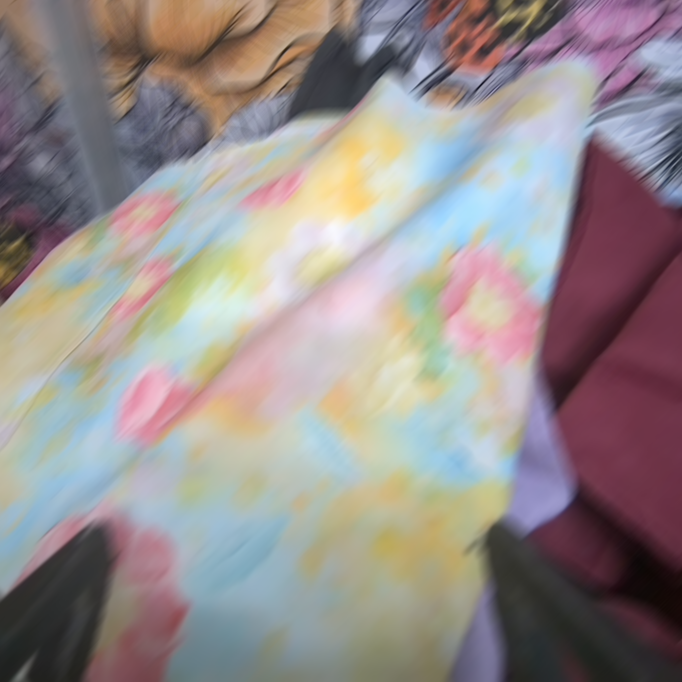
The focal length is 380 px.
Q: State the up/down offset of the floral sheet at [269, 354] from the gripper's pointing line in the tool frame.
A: Shift 0.025 m up to line up.
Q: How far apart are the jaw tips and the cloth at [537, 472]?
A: Close to 0.110 m.
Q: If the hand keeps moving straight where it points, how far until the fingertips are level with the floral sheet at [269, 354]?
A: Approximately 0.047 m.
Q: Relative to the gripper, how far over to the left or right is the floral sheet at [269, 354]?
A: 0.009 m to the left, approximately.
